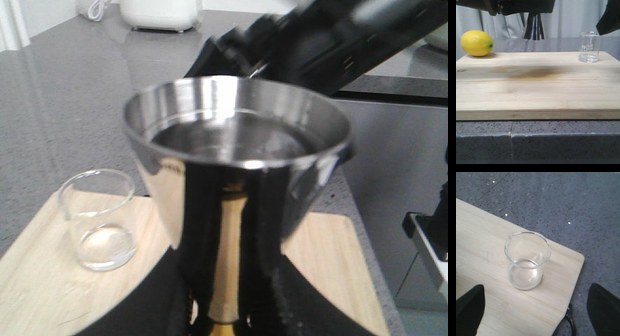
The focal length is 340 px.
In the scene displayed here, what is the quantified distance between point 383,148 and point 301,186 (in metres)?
0.83

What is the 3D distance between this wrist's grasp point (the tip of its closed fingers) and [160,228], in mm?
192

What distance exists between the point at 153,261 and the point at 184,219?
219mm

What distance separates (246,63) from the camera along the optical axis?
259mm

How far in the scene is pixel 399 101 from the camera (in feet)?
2.51

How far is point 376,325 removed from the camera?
231 millimetres

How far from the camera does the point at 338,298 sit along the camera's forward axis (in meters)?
0.25

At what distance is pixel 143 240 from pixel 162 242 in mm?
16

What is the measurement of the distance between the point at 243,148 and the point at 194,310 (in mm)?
46

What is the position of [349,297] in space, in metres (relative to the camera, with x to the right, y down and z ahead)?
(0.089, 0.102, 0.248)

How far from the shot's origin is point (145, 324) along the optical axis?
0.06 m

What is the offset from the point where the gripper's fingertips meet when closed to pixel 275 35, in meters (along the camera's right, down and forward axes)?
(0.035, -0.111, 0.113)

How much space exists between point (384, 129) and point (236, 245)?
0.81 meters

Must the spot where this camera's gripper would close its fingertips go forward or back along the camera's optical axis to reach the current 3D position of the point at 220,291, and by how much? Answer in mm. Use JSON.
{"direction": "back", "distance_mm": 38}

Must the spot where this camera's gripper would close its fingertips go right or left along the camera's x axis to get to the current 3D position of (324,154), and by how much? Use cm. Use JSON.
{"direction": "right", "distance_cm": 1.8}

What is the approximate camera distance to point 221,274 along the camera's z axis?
74 millimetres

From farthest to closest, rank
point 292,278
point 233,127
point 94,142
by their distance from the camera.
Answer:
point 94,142
point 233,127
point 292,278

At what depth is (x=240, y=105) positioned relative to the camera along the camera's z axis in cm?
10.4

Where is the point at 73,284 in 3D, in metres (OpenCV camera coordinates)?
(-0.108, 0.093, 0.248)

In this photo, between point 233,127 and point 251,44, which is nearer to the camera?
point 233,127

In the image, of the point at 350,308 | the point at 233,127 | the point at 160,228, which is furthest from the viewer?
the point at 160,228

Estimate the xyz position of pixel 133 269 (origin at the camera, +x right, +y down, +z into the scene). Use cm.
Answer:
(-6.8, 8.7, 26.1)

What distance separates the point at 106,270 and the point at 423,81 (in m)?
0.73

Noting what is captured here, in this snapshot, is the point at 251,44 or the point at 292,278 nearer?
the point at 292,278

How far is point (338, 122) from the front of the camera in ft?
0.28

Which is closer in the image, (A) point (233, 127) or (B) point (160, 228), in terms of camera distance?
(A) point (233, 127)

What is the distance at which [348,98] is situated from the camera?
769 millimetres
